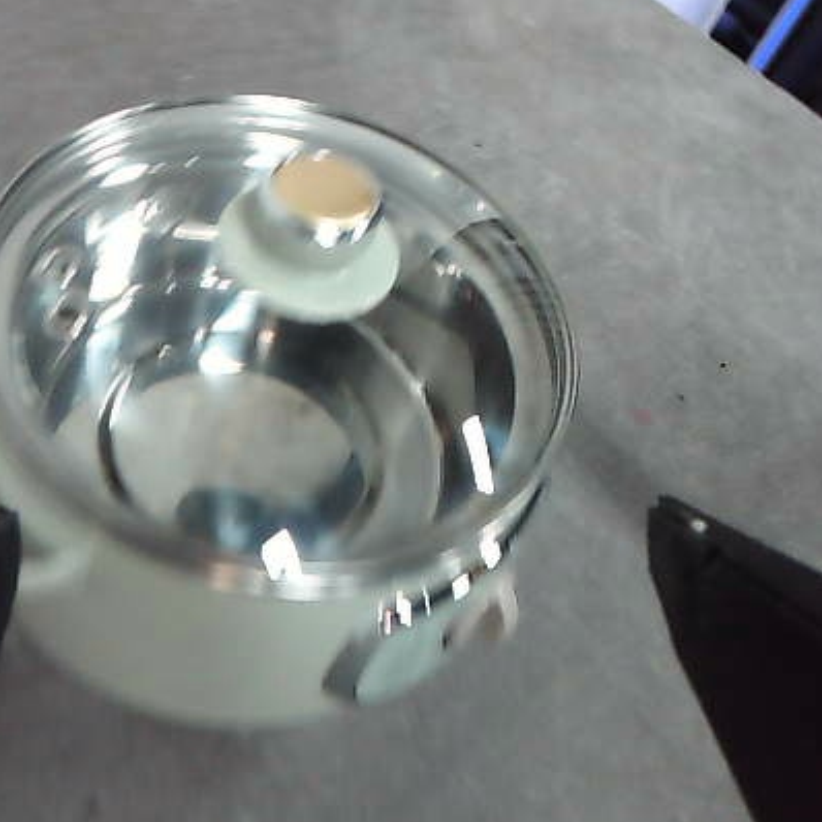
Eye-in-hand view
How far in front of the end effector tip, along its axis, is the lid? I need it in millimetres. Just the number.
351

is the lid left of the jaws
yes

